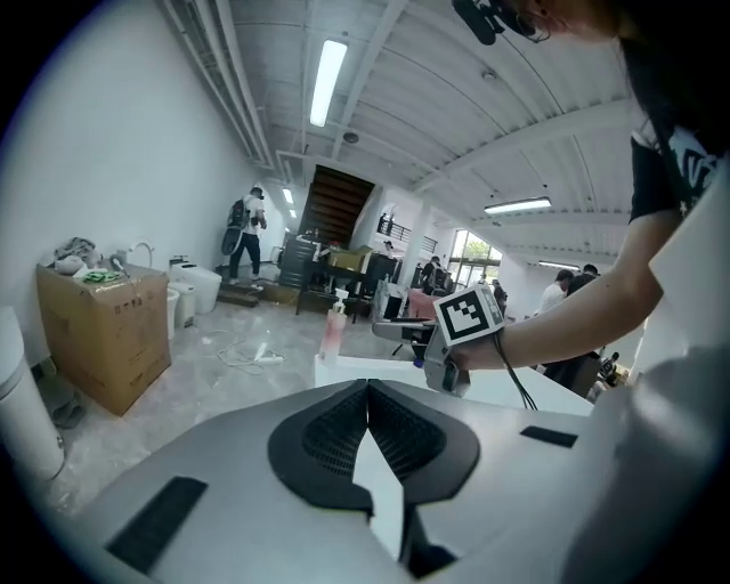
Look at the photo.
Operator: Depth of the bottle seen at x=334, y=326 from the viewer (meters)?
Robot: 0.548
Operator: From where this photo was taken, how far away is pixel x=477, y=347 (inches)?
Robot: 8.3
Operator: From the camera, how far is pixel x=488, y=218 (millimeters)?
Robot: 3300
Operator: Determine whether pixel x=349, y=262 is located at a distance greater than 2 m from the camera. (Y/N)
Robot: Y
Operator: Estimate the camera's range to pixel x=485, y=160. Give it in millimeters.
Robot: 1631
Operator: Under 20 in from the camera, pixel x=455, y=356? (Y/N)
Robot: Y
